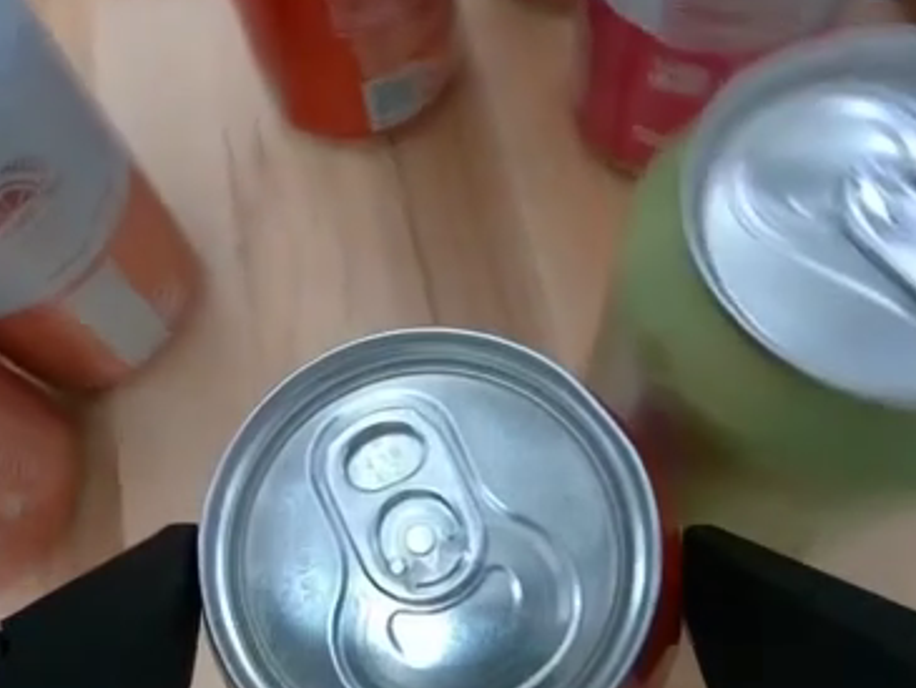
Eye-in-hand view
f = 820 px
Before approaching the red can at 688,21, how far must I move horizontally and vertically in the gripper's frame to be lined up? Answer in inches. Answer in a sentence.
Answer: To line the gripper up with the red can at 688,21 in its own frame, it should move 2.4 inches to the right and 3.1 inches up.
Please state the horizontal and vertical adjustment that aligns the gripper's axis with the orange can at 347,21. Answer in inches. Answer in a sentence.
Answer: Shift 0.7 inches to the left and 3.3 inches up.
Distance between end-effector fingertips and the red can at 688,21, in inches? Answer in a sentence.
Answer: The gap is 5.8 inches.
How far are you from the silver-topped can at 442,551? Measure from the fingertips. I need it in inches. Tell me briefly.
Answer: 0.7 inches, roughly.
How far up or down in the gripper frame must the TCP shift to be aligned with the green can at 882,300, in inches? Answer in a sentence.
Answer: Shift 1.5 inches up to line up.
